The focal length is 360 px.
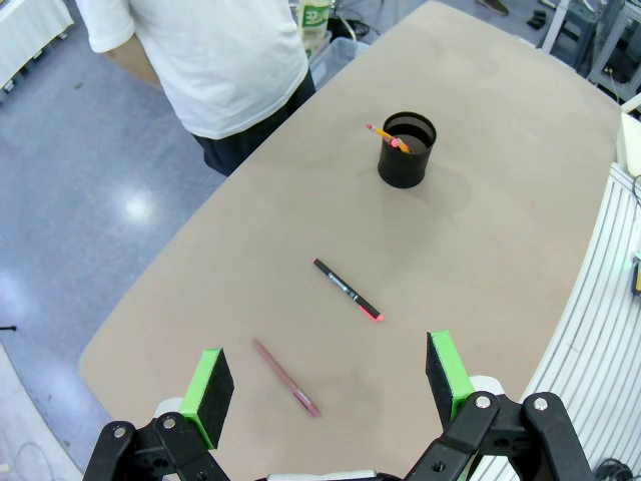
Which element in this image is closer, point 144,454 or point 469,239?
point 144,454

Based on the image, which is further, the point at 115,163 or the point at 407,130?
the point at 115,163

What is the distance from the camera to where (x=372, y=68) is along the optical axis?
27.91 inches

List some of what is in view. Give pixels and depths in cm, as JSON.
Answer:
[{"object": "reddish-brown pen", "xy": [286, 378], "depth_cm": 49.0}, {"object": "holder", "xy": [404, 171], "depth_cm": 55.3}, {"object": "black pen", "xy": [348, 289], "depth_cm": 53.0}]

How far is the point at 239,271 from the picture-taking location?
0.559 m

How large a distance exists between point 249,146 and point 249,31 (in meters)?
0.321

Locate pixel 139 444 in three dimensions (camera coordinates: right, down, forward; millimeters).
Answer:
(-60, 64, 96)

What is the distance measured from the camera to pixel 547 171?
59.5 cm

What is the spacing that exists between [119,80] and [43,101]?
84.0cm

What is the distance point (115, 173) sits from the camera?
182.1 centimetres

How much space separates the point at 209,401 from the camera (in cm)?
12.6

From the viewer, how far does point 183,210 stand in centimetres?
169.4

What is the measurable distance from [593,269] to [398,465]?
0.594 m

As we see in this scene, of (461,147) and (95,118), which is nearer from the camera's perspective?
(461,147)

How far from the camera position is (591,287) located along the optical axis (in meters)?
0.636

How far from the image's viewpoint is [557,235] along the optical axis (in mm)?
547

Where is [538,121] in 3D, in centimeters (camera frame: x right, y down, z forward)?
(45.1, -26.4, 64.1)

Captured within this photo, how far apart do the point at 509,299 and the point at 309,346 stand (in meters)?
0.315
